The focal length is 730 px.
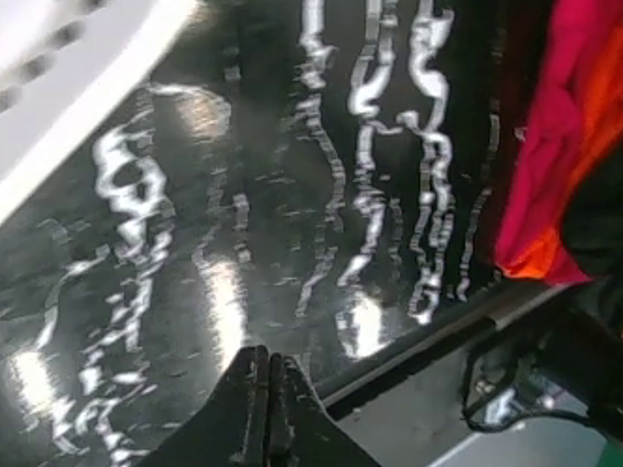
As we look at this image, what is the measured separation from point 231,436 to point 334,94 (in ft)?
0.889

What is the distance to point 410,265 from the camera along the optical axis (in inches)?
17.74

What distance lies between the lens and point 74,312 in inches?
12.03

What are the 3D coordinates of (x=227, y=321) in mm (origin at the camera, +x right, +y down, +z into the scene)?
(-42, 45, 368)

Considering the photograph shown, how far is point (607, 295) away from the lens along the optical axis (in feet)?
1.540

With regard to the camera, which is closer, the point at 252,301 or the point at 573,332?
the point at 252,301

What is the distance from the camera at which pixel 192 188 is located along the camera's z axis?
0.317m

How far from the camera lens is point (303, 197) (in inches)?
14.32

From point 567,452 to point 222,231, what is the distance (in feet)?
2.021

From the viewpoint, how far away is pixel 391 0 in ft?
1.121

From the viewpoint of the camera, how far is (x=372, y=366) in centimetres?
47.8

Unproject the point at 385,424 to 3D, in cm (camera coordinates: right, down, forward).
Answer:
(5.3, 13.7, 51.8)

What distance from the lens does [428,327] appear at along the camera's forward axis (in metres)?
0.499

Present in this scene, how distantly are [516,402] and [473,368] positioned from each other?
0.312ft

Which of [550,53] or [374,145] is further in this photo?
[550,53]

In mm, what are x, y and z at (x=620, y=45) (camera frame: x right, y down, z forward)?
(177, -107, 431)

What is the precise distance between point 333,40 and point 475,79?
11.1 centimetres

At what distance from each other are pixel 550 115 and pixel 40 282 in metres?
0.312

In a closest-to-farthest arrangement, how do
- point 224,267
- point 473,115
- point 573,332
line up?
point 224,267 < point 473,115 < point 573,332

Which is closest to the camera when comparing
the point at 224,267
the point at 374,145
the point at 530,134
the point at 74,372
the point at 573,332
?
the point at 74,372

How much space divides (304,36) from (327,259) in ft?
0.415

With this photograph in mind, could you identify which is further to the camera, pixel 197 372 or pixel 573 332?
pixel 573 332

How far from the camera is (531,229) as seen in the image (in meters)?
0.492
